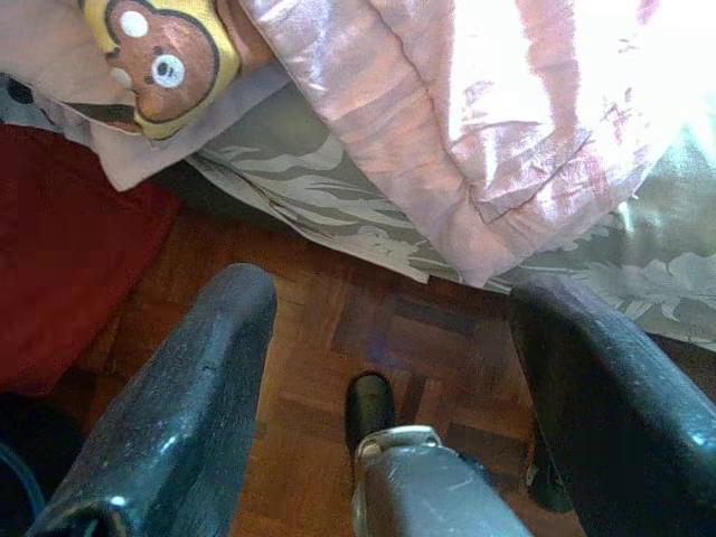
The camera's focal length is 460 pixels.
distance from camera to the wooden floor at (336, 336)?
667 mm.

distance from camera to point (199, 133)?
248 mm.

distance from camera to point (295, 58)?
210 mm.

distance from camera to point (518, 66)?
225 mm.

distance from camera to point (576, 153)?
242 mm.

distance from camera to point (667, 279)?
308 mm.

